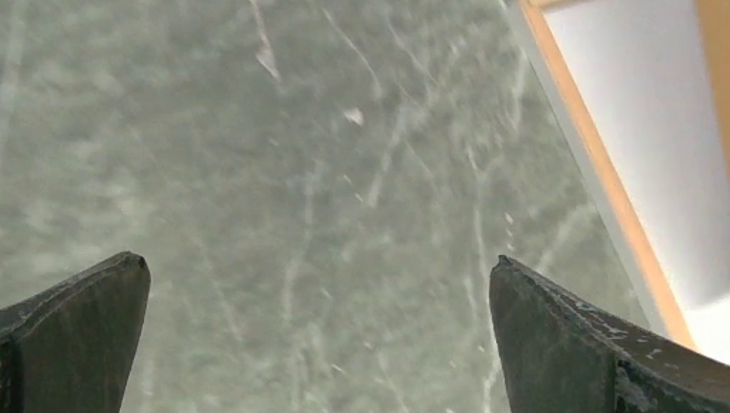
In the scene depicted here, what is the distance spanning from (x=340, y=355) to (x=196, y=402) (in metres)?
0.101

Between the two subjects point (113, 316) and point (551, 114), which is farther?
point (551, 114)

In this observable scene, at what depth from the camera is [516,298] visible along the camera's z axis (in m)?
0.127

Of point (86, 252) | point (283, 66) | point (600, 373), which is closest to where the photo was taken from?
point (600, 373)

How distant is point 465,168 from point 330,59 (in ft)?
0.435

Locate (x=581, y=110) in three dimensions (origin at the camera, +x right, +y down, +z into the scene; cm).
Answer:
(16.3, -7.3, 46.9)

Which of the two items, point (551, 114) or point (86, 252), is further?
point (551, 114)

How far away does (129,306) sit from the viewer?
13.6 cm

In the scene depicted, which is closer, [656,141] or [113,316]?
[113,316]

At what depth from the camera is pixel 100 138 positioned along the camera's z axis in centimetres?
44.0

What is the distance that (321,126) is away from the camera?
0.458 meters

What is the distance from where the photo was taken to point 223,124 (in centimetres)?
45.1

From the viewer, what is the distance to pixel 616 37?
49.3cm

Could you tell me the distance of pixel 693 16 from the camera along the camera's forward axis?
1.652 feet

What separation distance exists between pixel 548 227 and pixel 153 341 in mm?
292

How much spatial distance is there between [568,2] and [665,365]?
1.519 feet

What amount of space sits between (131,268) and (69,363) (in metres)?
0.036

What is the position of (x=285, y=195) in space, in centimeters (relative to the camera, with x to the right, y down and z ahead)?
(-5.8, -0.8, 44.4)

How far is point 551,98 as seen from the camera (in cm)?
47.6

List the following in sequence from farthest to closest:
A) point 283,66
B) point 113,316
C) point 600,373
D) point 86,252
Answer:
point 283,66, point 86,252, point 113,316, point 600,373

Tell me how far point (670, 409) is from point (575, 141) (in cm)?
42.1

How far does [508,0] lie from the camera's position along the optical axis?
0.493 meters

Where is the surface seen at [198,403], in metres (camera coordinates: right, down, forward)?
(-0.112, 0.132, 0.410)
